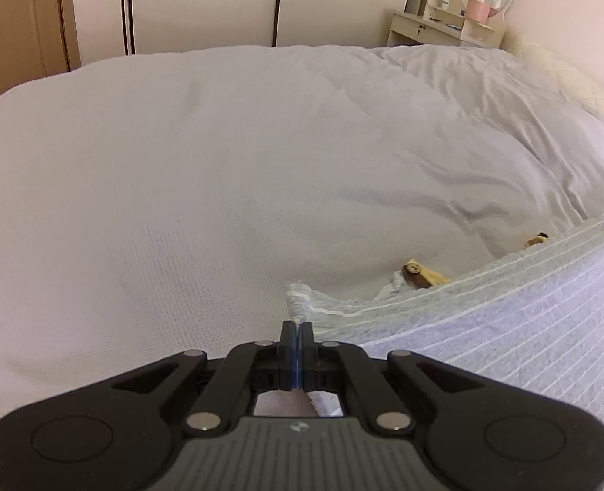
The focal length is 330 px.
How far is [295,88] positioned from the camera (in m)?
0.564

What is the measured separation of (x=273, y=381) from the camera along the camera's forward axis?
10.0 centimetres

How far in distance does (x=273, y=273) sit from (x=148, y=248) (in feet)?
0.369

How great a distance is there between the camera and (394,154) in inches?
17.45

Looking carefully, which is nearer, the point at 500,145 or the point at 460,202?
the point at 460,202

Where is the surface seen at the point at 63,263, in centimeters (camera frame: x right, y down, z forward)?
(-21.2, 1.5, 23.0)

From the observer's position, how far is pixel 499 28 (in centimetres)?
119.3

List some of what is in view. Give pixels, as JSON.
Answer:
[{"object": "striped shirt", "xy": [523, 320]}]

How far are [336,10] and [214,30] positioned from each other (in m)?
0.717

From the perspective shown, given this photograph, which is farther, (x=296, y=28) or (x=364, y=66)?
(x=296, y=28)

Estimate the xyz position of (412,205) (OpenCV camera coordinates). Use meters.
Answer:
(0.130, -0.047, 0.364)

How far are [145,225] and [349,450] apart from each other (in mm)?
281

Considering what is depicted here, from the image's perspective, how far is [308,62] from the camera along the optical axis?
70.3 cm

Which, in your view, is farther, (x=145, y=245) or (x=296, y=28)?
(x=296, y=28)

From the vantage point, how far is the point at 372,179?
0.387 m

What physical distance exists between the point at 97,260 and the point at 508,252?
453 mm

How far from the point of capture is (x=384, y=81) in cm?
66.6

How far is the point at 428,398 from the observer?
0.066 meters
